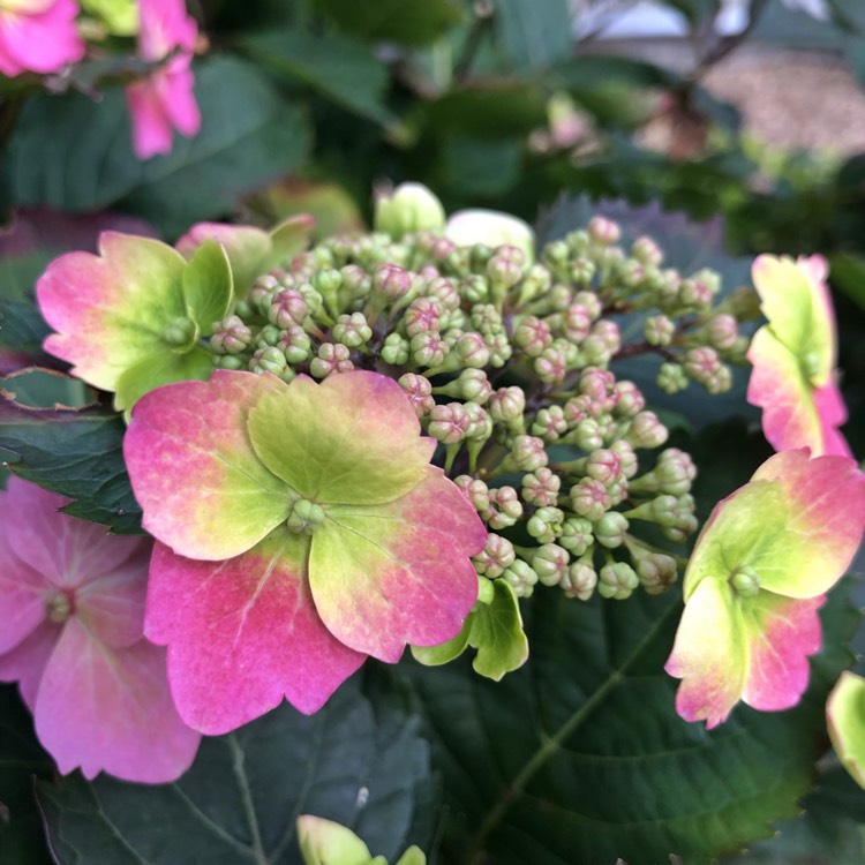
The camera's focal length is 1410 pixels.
how far away is the dark green leaf at (171,179) from the camera in this shot
I need it in meters.
Close to 0.283 m.

how far away is the pink and green petal at (242,633) from the camera in this shot
I need it in meters.
Close to 0.154 m.

how far away is the pink sterile floret at (293,536) from the camera in this shot
I need it in meters.
Close to 0.161 m.

how far away is the green sepal at (498,634) from the camera in this shot
I need it in meters.
Close to 0.156 m.

how far away is the spot at (697,644) from the camera in this shot
I need it in meters.
Close to 0.154 m.

